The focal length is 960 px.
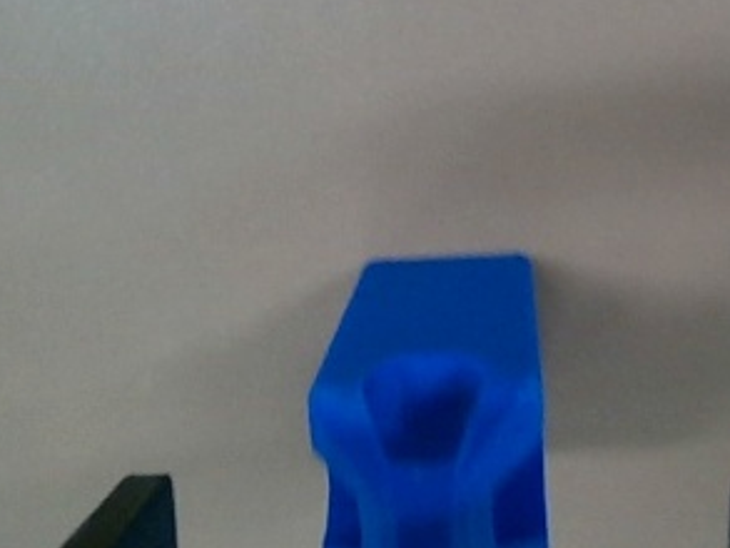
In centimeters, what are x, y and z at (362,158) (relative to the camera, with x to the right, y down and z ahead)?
(0.0, -3.1, 25.6)

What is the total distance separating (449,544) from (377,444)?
0.076 ft

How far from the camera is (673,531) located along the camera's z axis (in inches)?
10.97

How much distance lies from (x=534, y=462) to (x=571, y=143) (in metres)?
0.093

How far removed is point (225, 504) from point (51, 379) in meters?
0.060

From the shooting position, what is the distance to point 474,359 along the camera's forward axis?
0.192m

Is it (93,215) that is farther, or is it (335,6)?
(93,215)

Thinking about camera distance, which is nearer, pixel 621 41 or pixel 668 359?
pixel 621 41

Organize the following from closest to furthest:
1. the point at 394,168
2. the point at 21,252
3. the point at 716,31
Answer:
the point at 716,31
the point at 394,168
the point at 21,252

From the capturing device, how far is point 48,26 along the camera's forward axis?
256 millimetres

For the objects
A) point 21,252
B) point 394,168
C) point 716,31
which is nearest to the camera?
point 716,31

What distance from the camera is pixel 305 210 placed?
263 millimetres

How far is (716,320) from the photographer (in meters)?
0.257

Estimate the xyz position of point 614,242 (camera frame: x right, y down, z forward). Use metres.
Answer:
(0.067, -0.008, 0.254)

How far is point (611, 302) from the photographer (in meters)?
0.259

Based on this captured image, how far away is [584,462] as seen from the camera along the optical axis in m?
0.275

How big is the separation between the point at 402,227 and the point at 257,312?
47 mm

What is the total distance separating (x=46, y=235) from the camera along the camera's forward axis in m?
0.275

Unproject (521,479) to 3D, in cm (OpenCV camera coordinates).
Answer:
(3.1, 4.0, 19.0)

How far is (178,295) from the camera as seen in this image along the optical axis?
0.903 feet

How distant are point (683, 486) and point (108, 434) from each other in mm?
164

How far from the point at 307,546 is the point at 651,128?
6.14 inches

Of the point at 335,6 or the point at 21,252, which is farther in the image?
the point at 21,252
